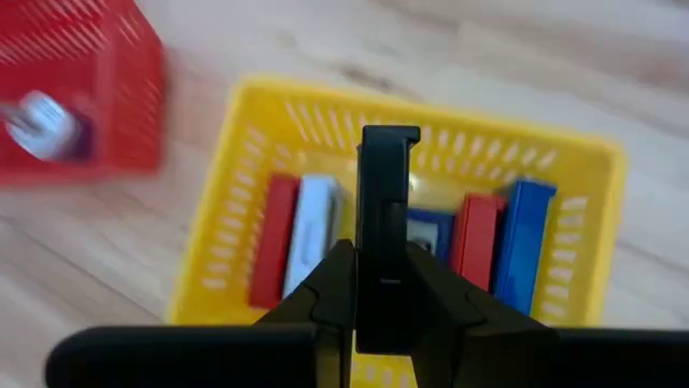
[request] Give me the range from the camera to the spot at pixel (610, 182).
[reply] Approximately 12.4 cm
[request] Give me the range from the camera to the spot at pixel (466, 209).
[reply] Approximately 15.7 cm
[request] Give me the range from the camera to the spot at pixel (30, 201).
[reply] Approximately 23.2 cm
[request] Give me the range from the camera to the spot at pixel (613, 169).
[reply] Approximately 12.4 cm
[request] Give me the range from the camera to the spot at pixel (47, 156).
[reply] Approximately 19.0 cm
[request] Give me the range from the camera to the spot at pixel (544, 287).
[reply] Approximately 14.7 cm
